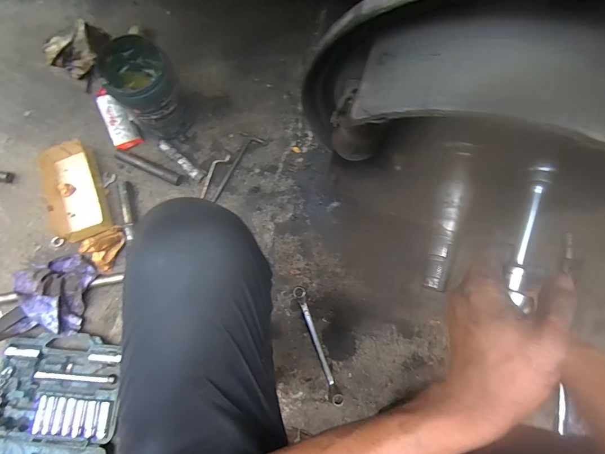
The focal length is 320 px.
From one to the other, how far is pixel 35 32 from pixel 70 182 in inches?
21.31

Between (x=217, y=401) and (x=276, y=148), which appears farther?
(x=276, y=148)

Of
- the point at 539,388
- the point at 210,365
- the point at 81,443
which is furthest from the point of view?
the point at 81,443

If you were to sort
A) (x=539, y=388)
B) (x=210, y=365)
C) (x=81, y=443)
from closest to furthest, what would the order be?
(x=539, y=388) < (x=210, y=365) < (x=81, y=443)

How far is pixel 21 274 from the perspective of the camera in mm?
667

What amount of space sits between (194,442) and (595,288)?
0.868 m

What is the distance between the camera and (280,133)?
774mm

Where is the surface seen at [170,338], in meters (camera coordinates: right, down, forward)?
(-0.104, 0.087, 0.253)

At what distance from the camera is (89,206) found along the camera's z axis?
0.697 meters

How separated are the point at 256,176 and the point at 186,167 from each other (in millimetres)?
159

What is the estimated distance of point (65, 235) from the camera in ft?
2.141

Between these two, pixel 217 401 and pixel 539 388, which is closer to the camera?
pixel 539 388

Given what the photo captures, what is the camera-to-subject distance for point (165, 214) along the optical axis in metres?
0.277

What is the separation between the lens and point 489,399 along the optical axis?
22.3cm

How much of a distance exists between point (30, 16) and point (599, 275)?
157.5 cm

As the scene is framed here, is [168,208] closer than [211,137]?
Yes

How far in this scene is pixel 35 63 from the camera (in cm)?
84.3

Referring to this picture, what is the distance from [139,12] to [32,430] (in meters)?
0.964

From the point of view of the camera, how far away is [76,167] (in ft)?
2.299

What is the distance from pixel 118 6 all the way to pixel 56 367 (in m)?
0.866

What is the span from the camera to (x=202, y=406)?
0.902 ft

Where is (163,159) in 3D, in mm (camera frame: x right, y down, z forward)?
(-325, -158, 751)

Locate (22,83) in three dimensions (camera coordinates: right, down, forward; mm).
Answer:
(-691, -355, 794)
